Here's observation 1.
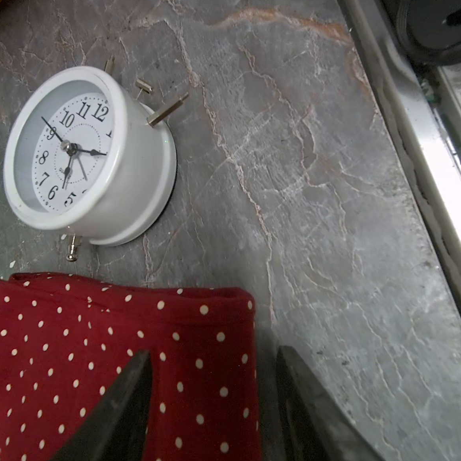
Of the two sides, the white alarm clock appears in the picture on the left.
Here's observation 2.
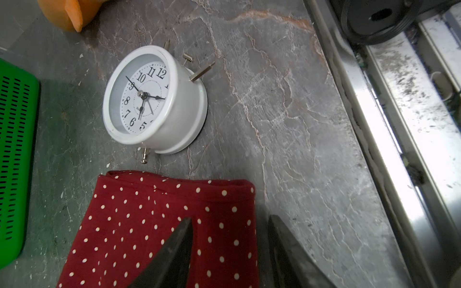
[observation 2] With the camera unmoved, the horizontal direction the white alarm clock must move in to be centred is right.
